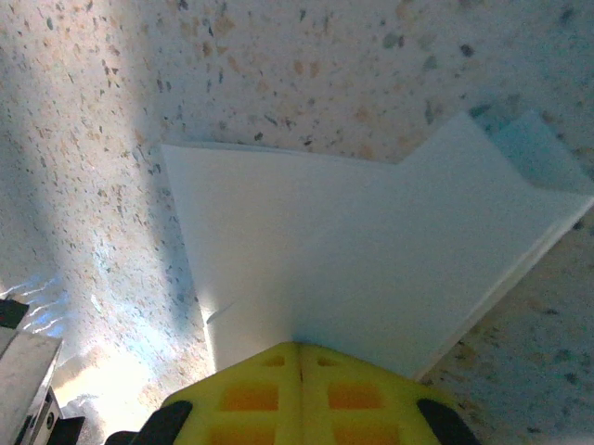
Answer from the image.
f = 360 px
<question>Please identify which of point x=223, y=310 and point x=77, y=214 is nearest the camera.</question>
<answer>point x=223, y=310</answer>
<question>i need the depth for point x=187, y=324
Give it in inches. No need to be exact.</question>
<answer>~5in</answer>
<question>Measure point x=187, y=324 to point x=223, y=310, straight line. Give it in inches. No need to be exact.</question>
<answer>~1in</answer>
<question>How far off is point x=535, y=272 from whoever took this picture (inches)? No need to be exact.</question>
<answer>~2in</answer>
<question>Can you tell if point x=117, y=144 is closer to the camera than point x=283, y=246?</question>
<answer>nope</answer>
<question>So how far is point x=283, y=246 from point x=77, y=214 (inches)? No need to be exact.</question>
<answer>~4in</answer>
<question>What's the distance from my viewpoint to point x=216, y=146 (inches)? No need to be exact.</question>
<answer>~3in</answer>
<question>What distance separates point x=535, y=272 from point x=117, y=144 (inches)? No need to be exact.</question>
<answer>~4in</answer>
